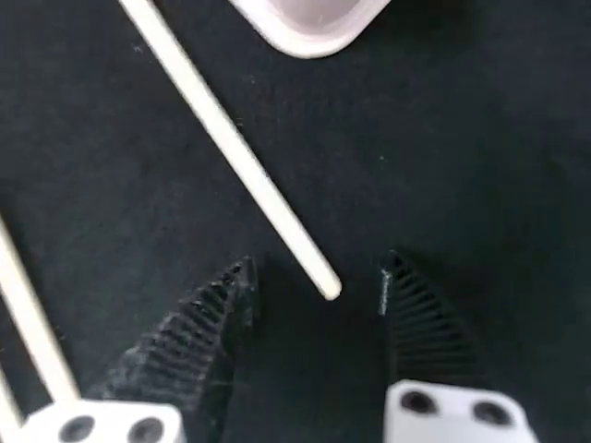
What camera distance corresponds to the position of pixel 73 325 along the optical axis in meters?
0.13

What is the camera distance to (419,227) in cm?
13.6

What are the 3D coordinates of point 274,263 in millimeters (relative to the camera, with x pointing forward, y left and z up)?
(134, 5, -15)

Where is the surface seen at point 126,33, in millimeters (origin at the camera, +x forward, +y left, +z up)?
(128, 50, 56)

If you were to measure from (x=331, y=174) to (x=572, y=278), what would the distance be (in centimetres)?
8.7

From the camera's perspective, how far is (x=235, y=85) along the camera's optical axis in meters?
0.13

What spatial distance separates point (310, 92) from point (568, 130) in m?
0.08

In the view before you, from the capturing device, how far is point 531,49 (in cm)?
13.3

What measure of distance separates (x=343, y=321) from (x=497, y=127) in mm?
80

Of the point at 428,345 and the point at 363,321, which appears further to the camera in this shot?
the point at 363,321

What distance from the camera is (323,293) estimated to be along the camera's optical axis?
0.14 meters

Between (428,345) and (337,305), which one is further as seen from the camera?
(337,305)

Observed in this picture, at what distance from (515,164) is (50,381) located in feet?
0.54

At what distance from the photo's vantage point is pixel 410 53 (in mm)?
132

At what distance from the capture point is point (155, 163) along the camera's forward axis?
131mm

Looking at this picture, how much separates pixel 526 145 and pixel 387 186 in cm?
4.7

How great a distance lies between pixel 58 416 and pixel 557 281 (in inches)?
5.71

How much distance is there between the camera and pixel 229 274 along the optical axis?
0.389ft

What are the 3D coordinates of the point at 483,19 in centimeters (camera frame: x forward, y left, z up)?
(13.2, -6.1, 6.2)

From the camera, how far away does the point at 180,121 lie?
13.0 cm
